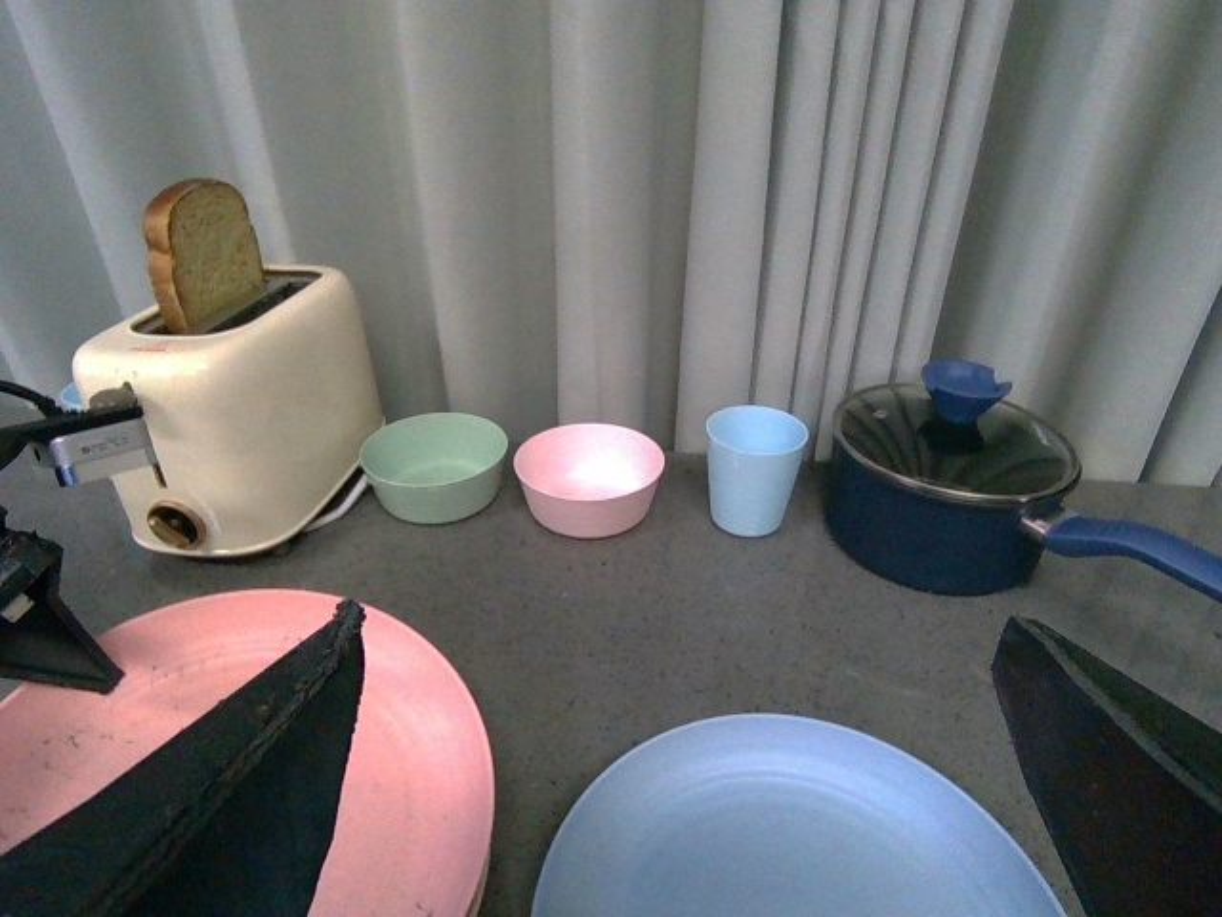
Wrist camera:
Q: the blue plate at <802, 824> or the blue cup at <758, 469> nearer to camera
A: The blue plate
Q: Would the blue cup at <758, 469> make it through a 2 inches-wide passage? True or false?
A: False
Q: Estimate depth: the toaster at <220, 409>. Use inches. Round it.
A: 19 inches
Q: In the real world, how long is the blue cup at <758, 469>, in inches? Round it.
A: 4 inches
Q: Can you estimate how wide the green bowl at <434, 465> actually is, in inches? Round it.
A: 4 inches
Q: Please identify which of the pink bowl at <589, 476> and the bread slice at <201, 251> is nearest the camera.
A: The bread slice
